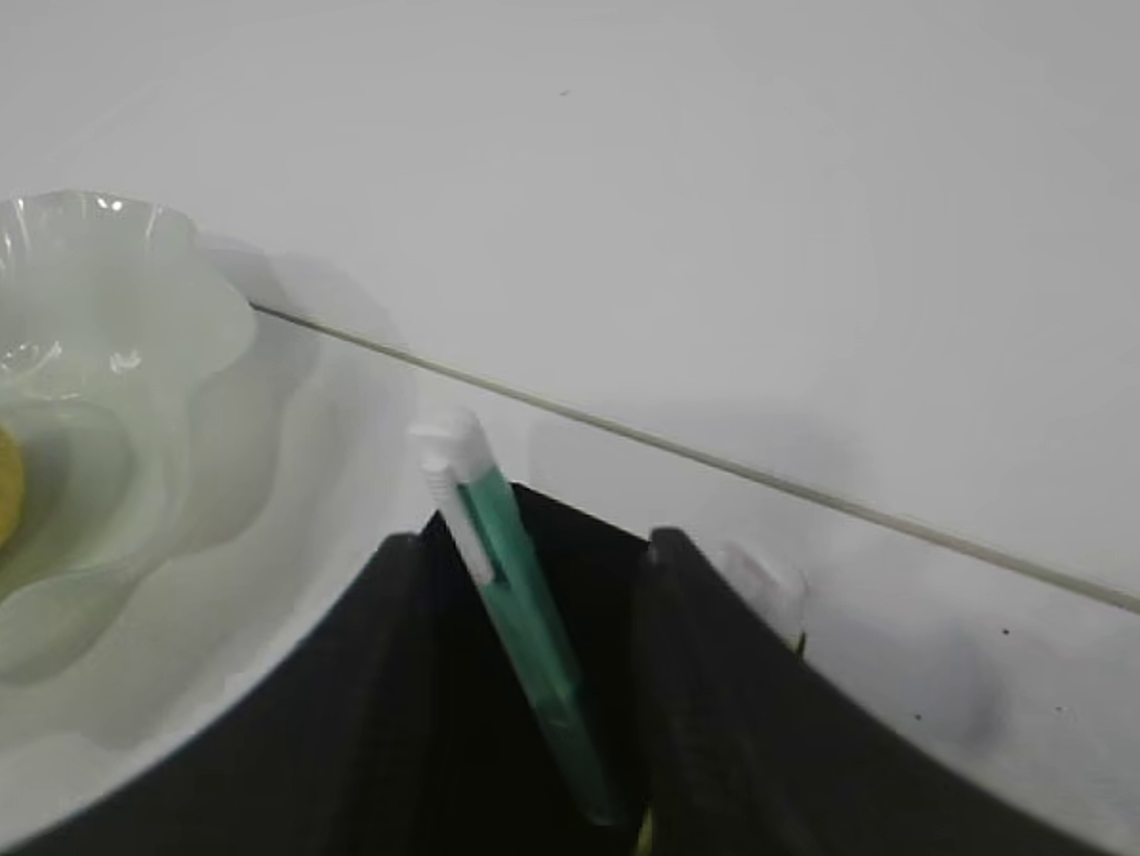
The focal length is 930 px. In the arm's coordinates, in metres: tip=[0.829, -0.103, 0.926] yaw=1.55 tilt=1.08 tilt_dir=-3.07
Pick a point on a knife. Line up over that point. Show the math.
Knife: pixel (513, 591)
Spot straight below the gripper: (609, 782)
Offset right in the image: about -0.014 m
Offset up in the image: about 0.026 m
Image right, in the arm's axes = (cos(yaw), sin(yaw)) = (cos(1.55), sin(1.55)) = (0.021, 1.000)
Image up, in the arm's axes = (-sin(yaw), cos(yaw)) = (-1.000, 0.021)
Move = offset right * image right + offset up * image up = -0.014 * (0.021, 1.000) + 0.026 * (-1.000, 0.021) = (-0.026, -0.013) m
New position = tip + move = (0.829, -0.103) + (-0.026, -0.013) = (0.803, -0.116) m
Length of the move = sqrt((-0.026)^2 + (-0.013)^2) = 0.029 m
Lined up before the move (within 0.02 m)? 0.029 >= 0.02, so no
